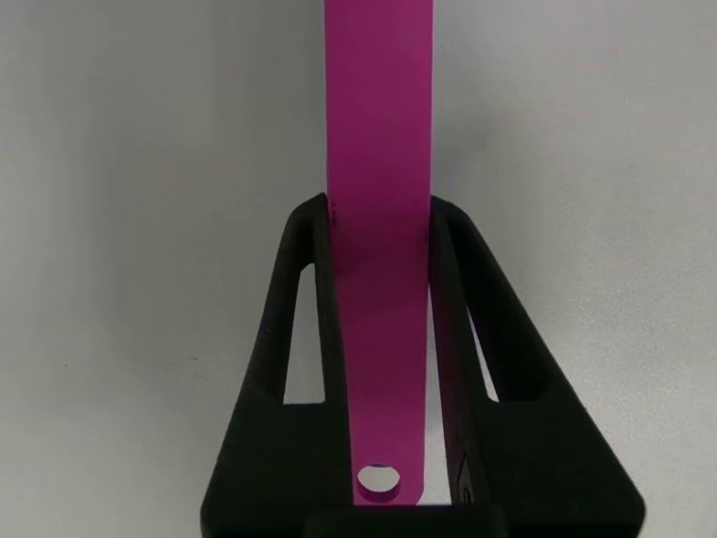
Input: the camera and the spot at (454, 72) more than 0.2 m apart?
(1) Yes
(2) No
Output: (2) No
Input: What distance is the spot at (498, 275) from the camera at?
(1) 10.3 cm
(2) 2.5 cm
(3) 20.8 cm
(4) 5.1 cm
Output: (1) 10.3 cm
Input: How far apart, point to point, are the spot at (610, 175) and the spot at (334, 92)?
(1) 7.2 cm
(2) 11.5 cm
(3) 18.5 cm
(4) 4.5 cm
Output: (1) 7.2 cm
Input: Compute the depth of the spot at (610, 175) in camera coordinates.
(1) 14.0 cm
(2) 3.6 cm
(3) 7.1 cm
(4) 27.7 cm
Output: (1) 14.0 cm
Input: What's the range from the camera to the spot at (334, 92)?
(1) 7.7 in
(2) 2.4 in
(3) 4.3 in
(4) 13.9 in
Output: (3) 4.3 in
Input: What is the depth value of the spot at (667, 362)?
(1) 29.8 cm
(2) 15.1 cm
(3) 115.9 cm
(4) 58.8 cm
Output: (2) 15.1 cm
